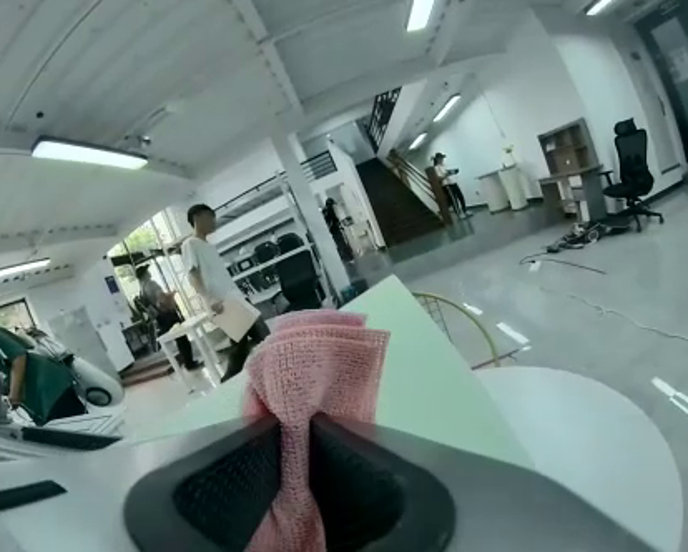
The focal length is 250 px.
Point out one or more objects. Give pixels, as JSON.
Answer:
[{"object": "pink cloth", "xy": [301, 419]}, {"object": "green board", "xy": [437, 378]}]

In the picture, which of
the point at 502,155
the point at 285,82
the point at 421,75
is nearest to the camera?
the point at 285,82

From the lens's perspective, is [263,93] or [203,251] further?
[263,93]

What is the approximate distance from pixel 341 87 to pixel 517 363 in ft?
11.730

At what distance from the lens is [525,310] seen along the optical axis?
68.79 inches

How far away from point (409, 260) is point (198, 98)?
10.419 ft

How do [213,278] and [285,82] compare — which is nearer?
[213,278]

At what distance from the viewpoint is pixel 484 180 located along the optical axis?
427.7cm

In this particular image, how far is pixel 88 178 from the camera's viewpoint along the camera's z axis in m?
1.876

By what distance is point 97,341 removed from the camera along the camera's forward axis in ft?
10.573

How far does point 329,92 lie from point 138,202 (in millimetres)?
3273

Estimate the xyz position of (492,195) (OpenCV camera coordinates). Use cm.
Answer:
(271.4, -145.8, 428.4)

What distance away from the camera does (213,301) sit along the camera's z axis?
168.3cm

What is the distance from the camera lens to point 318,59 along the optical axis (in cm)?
226.0

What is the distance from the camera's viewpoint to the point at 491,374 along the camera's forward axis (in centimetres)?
45.7

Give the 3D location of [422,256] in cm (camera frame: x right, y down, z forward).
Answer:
(109.7, -26.8, 349.9)

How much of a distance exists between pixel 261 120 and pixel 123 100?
1.862m

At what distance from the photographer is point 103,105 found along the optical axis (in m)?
1.264
